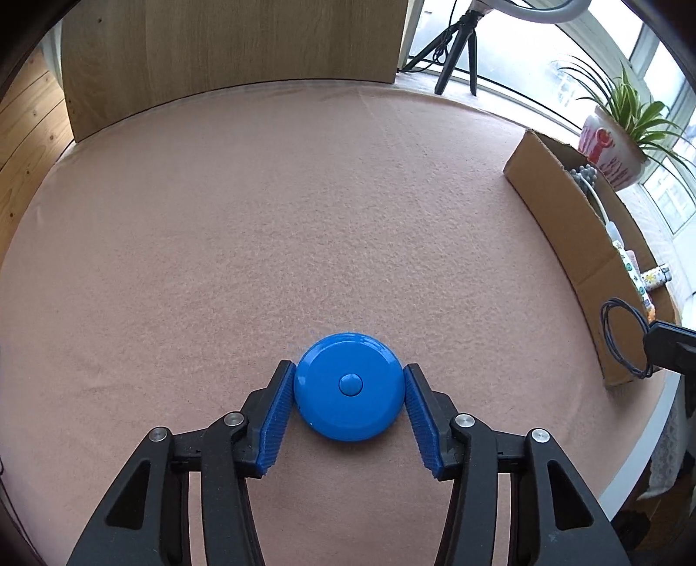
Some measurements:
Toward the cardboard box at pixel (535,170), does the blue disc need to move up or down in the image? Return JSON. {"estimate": "up"}
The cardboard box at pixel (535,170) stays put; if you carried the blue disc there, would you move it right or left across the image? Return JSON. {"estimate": "right"}
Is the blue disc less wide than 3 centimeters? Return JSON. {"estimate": false}
